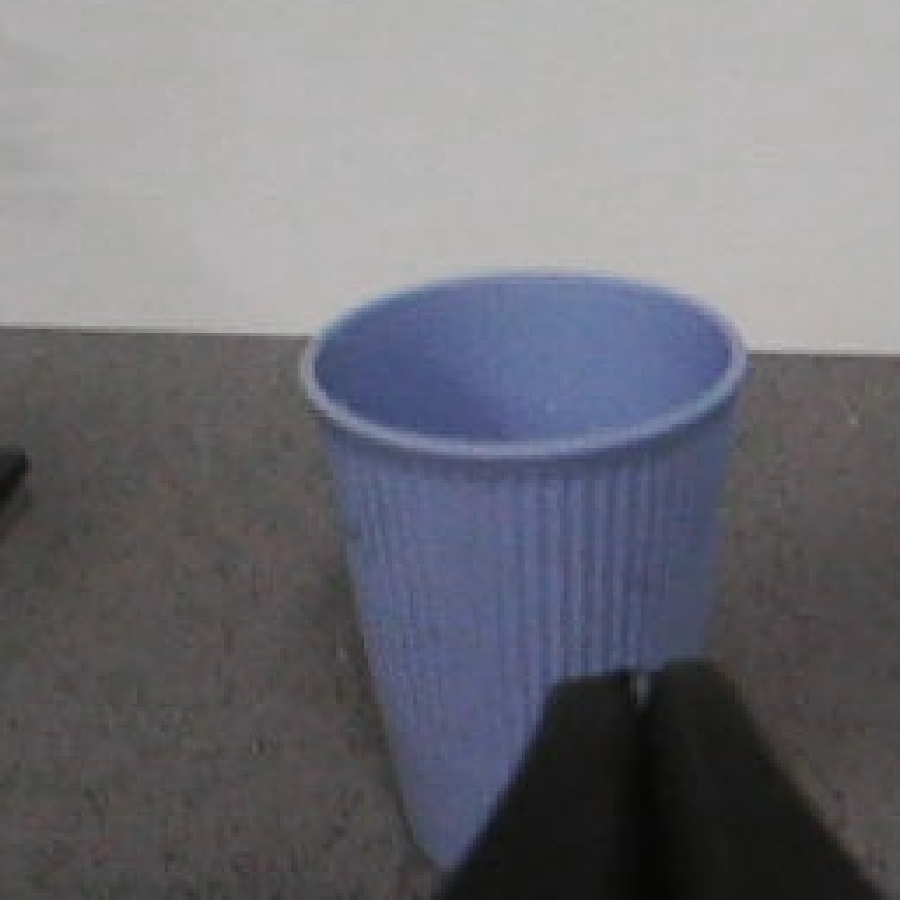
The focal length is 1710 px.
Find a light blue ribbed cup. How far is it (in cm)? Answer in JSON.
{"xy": [506, 383], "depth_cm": 35.8}
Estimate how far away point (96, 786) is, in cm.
37.1
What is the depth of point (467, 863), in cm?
8.2
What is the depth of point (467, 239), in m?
0.577
